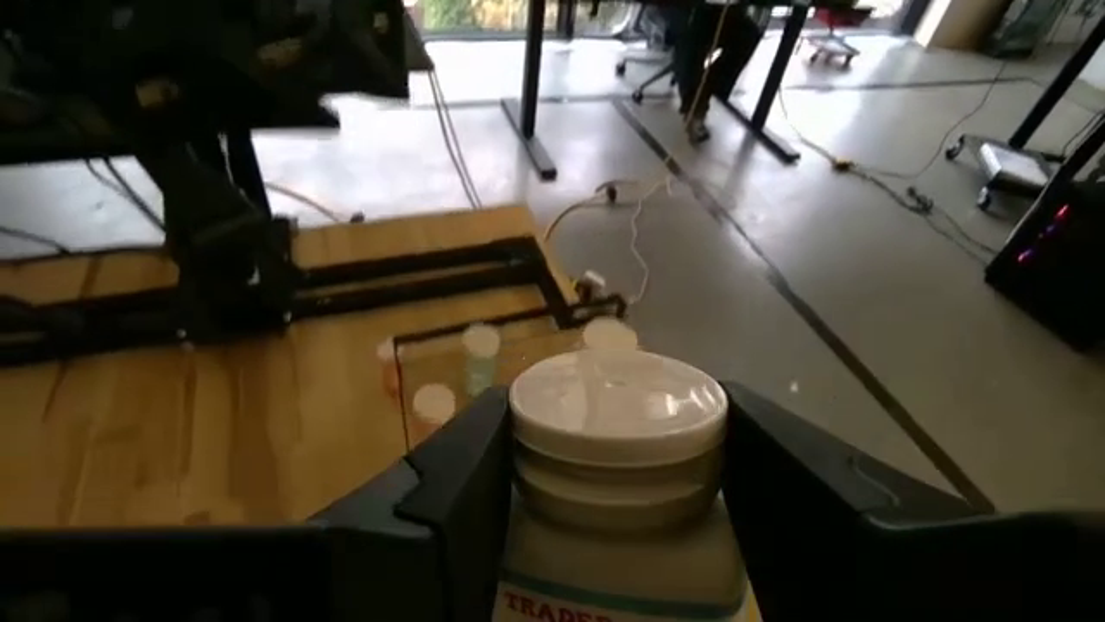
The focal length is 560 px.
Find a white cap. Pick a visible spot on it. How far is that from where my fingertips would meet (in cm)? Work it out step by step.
Where the fingertips would meet: pixel (617, 406), depth ≈ 10.9 cm
White cap: pixel (615, 406), depth ≈ 9.2 cm
Forward = object depth - fingertip depth = 9.2 - 10.9 = -1.7 cm
Right of the fingertips ≈ -0.2 cm
Down from the fingertips ≈ -0.3 cm
Straight-line distance = √(forward² + right² + down²) = √((-1.7)² + (-0.2)² + (-0.3)²) = 1.7 cm
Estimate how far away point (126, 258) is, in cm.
69.6
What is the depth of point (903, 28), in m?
4.39
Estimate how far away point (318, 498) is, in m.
0.52
